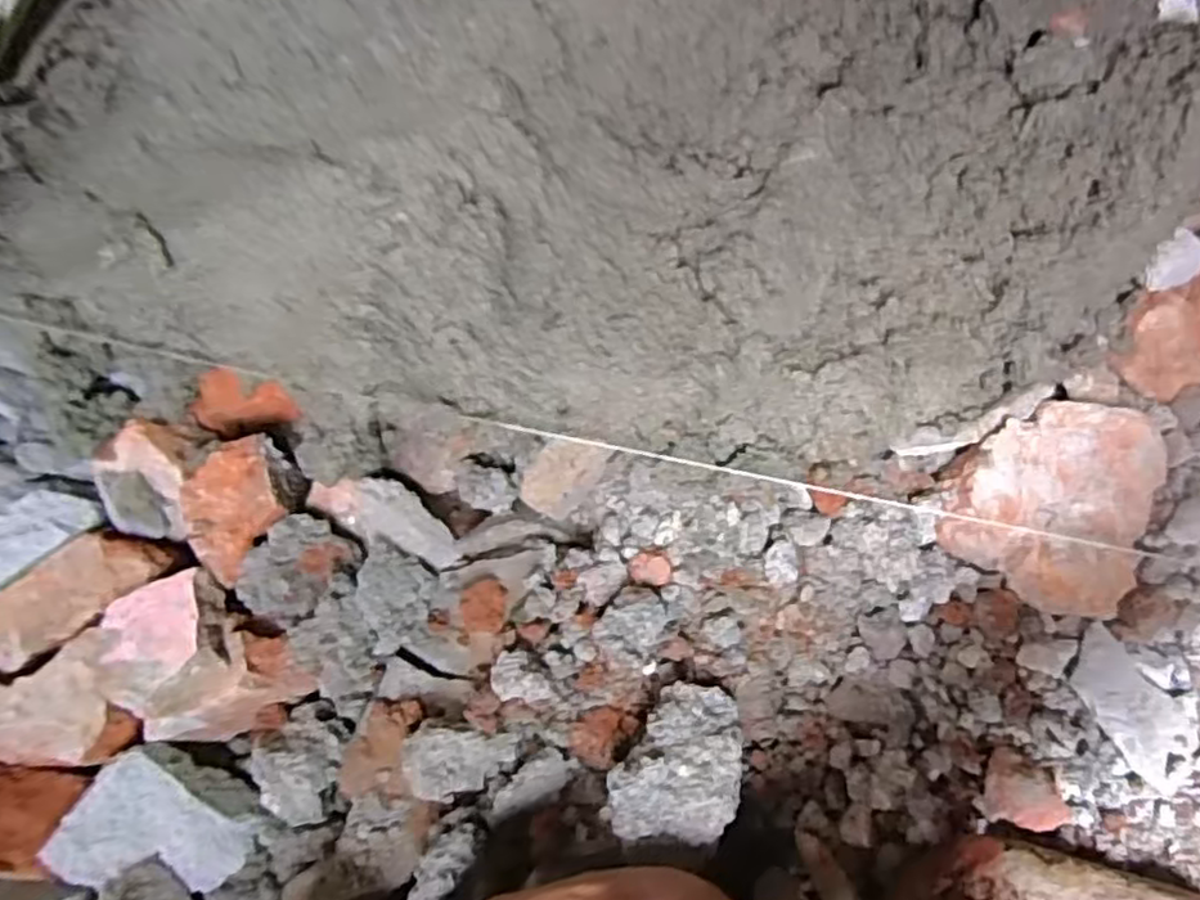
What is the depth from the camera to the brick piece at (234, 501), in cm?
35.4
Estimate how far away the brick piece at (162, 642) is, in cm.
32.4
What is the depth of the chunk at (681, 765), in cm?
32.3
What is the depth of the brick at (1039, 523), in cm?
36.0
